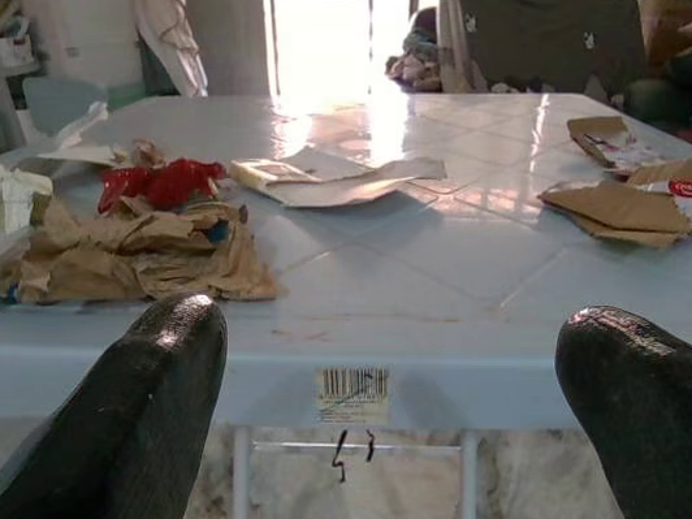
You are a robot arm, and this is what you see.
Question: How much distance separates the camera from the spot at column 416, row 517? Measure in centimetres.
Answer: about 99.2 cm

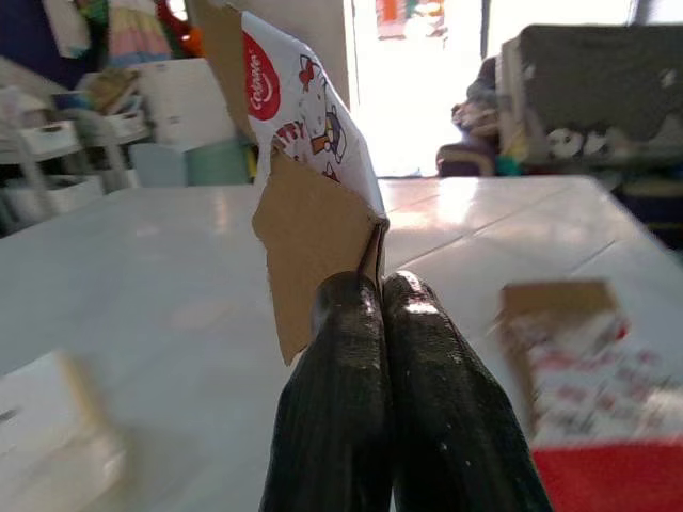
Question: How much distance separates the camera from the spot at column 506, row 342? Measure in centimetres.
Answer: about 27.8 cm

